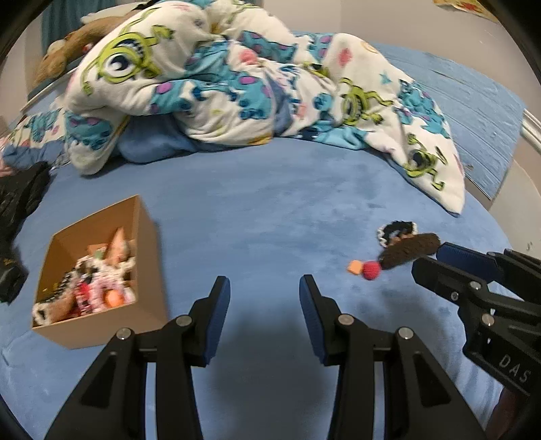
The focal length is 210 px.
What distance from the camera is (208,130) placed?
452 millimetres

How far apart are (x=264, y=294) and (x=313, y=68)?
0.656 meters

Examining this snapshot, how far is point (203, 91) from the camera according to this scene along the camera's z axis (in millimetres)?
379

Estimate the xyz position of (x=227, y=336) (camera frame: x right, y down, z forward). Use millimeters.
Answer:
(-41, 120, 204)

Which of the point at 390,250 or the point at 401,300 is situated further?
the point at 390,250

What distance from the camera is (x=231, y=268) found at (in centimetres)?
26.7

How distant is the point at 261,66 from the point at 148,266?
57.5cm

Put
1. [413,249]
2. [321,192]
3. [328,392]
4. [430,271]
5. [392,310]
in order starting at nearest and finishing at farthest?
[430,271] < [328,392] < [392,310] < [413,249] < [321,192]

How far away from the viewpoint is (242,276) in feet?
0.849

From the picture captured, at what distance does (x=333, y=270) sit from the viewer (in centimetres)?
25.7

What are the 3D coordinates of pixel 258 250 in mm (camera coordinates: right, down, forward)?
(-9, 32, 286)

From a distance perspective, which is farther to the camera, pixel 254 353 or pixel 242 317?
pixel 242 317

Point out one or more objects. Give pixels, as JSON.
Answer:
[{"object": "cardboard box", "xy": [101, 271]}]

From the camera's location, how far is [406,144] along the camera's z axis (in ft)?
1.316

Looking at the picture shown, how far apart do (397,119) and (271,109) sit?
1.169 feet

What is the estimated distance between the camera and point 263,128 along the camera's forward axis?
496 mm

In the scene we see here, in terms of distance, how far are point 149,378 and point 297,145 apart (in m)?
0.566

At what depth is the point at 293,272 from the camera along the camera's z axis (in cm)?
25.9
